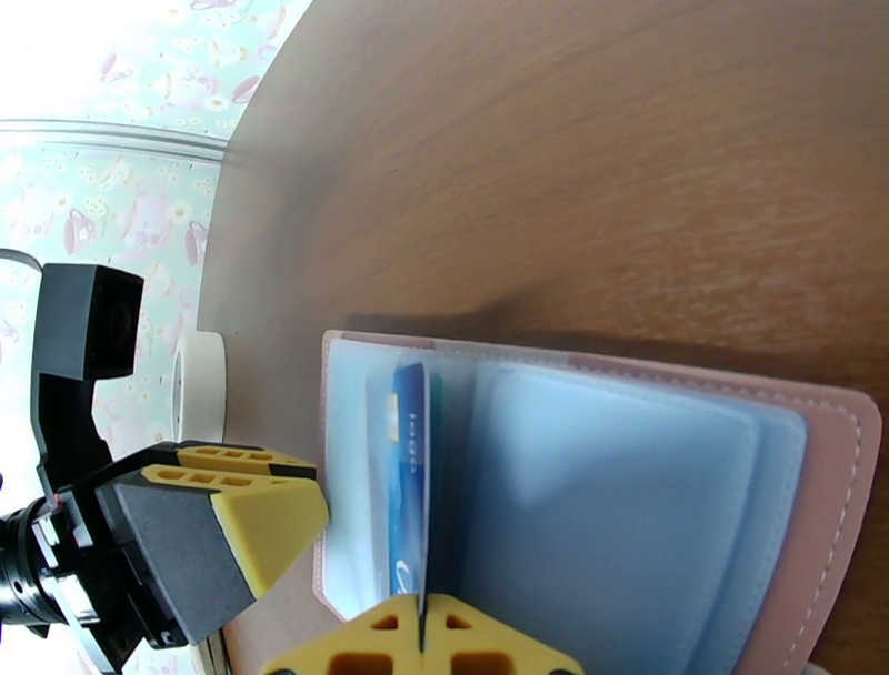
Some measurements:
As a diptych made by cutting this image in two, which panel omits the white roll at (x=199, y=364), right or left? Format: JSON -> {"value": "right"}
A robot ignoring depth compares the image sizes of the white roll at (x=199, y=364) and the blue credit card at (x=409, y=399). Would it overestimate or underestimate the true size of the blue credit card at (x=409, y=399) relative to the white roll at (x=199, y=364)? Format: JSON -> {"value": "overestimate"}
Would a stick that only spans the distance from the camera to the blue credit card at (x=409, y=399) be long enough to touch the white roll at (x=199, y=364) from the camera? Format: JSON -> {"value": "no"}
Suppose the white roll at (x=199, y=364) moved straight down the image without any sideways drift. Would it end up in the left half of the frame? Format: JSON -> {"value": "yes"}
